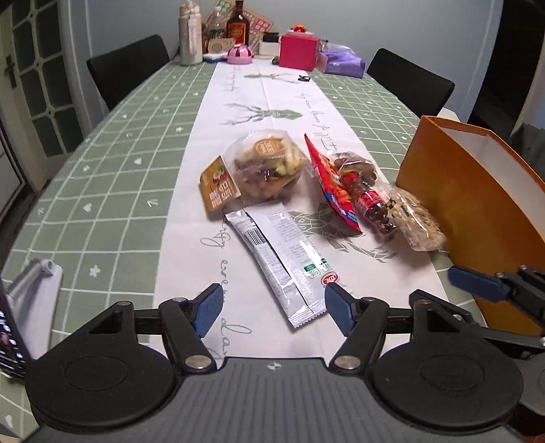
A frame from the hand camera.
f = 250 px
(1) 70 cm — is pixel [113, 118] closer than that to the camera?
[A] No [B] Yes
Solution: B
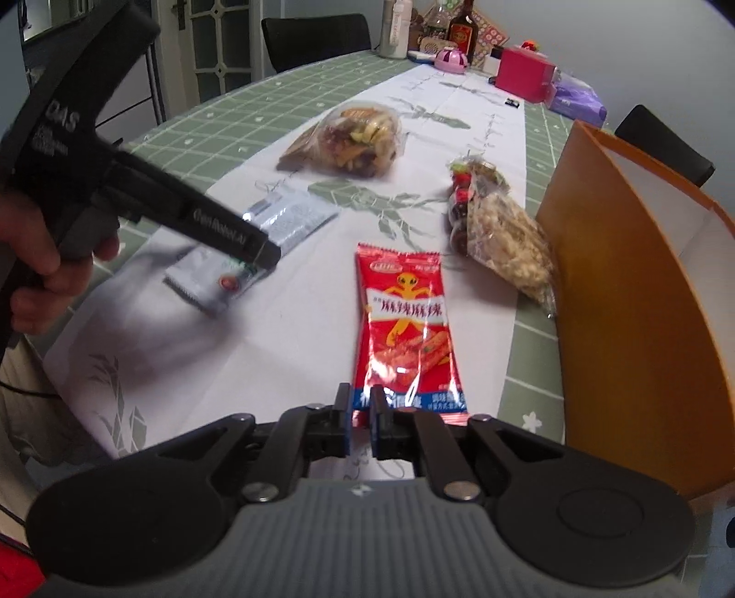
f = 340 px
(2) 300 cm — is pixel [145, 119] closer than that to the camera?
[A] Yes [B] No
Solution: A
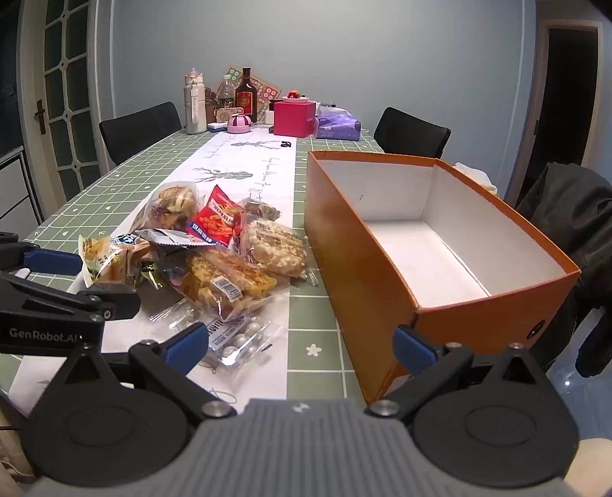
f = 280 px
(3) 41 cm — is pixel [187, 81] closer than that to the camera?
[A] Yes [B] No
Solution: B
